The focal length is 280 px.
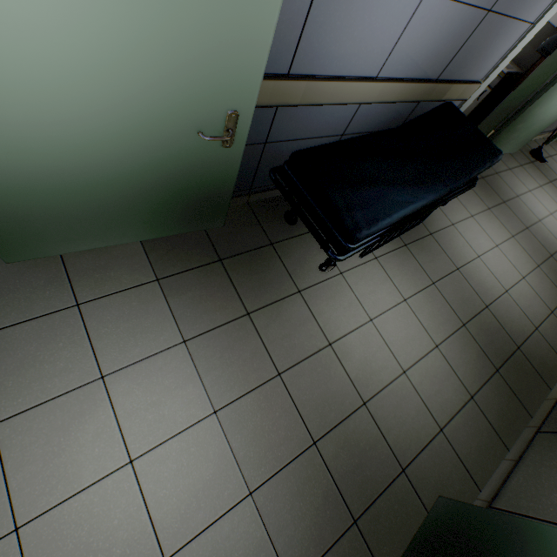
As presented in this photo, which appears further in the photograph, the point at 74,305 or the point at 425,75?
the point at 425,75

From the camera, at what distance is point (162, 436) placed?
1635mm

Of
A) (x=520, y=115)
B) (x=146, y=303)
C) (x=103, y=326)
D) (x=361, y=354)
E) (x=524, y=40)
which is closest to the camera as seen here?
(x=103, y=326)

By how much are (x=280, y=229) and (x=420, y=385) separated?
6.00 ft

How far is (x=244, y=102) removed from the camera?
1432mm

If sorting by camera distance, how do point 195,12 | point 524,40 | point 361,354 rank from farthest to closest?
point 524,40 → point 361,354 → point 195,12

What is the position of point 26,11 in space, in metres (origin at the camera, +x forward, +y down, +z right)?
(0.86, -0.82, -0.78)

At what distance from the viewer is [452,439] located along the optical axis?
2229mm

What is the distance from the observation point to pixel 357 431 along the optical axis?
201 cm

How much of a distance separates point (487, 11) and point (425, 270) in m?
2.10

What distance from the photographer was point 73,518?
138cm

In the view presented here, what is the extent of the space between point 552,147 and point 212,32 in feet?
27.1

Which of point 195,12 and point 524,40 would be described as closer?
point 195,12

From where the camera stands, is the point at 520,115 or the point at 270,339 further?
the point at 520,115

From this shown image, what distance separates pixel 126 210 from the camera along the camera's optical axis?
1755 millimetres

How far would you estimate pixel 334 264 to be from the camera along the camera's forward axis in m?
2.42

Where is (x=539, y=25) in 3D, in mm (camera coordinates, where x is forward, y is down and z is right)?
(2451, -2225, 2294)

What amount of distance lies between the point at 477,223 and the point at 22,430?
16.1 ft

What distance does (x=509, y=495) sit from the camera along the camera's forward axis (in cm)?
198

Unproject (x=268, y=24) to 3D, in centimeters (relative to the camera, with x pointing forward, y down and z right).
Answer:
(116, -106, -4)

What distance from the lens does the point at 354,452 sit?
1.94 metres

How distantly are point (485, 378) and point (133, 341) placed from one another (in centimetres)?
304

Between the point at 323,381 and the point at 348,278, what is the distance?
39.1 inches
